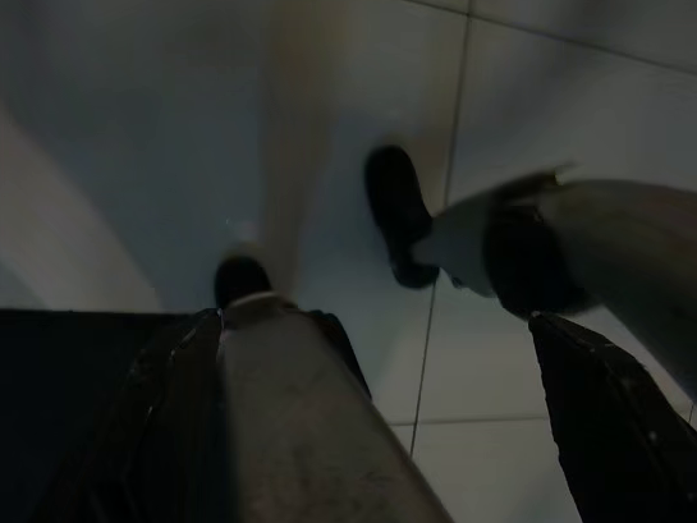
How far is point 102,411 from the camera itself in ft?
0.244

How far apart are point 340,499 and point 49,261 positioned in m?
0.539

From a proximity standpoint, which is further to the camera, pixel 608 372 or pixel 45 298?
pixel 45 298

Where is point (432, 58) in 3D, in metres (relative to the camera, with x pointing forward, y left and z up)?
(0.620, -0.100, 0.241)

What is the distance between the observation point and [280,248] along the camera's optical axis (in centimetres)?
61.8

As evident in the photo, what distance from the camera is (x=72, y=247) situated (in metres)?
0.559

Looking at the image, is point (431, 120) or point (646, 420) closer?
point (646, 420)

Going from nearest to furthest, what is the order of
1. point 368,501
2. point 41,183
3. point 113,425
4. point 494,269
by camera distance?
point 113,425, point 368,501, point 494,269, point 41,183

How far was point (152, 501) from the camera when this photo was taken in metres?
0.073

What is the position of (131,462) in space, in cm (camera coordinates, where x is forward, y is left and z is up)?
(6.7, 2.8, -2.6)

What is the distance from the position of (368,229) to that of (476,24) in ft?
0.910

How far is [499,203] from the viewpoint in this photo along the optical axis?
1.203 ft

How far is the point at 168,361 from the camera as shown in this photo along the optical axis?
0.083m

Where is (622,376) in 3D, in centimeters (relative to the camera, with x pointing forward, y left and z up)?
(8.2, -4.3, -1.8)

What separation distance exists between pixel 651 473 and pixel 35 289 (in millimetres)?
616

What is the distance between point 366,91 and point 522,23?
0.724ft

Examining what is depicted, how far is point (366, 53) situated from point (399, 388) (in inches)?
16.64

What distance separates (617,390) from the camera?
81 millimetres

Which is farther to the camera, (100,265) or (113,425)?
(100,265)

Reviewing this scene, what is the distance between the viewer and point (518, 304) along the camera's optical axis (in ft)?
1.092

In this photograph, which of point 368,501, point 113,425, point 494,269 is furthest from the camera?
point 494,269

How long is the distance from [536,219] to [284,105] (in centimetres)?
35.8

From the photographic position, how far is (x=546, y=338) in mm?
106
